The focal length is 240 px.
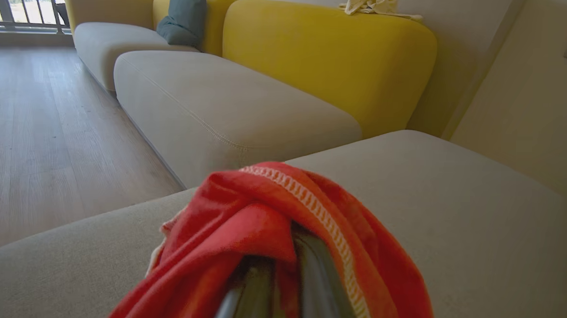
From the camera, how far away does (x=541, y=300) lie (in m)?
0.27

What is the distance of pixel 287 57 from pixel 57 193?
3.123ft

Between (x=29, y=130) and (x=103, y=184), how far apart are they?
570 mm

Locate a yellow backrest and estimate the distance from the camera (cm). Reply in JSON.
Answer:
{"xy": [324, 59], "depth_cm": 87.8}

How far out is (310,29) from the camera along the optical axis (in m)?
0.91

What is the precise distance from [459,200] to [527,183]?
0.27 m

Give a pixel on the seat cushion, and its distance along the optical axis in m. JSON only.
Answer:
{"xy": [458, 218], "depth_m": 0.384}

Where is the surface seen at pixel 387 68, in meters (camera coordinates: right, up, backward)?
(0.327, 0.283, -0.742)

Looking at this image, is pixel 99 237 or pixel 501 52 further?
pixel 501 52

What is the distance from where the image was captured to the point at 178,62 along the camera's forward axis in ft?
3.07

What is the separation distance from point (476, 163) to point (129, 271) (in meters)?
0.73

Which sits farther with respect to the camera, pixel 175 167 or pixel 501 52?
pixel 501 52

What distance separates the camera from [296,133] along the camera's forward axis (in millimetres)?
599

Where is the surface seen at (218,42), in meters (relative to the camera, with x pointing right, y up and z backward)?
(-0.372, 0.666, -1.358)

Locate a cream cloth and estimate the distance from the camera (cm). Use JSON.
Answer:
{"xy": [371, 1], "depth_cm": 83.5}

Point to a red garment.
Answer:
(266,212)

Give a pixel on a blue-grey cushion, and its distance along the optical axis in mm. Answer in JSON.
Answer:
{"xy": [186, 16], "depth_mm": 1326}

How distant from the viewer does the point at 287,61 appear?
100.7 centimetres

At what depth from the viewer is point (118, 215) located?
291mm

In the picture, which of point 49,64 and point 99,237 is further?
point 49,64

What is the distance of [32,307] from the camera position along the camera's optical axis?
18.7 cm

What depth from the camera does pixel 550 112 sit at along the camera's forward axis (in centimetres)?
82.5
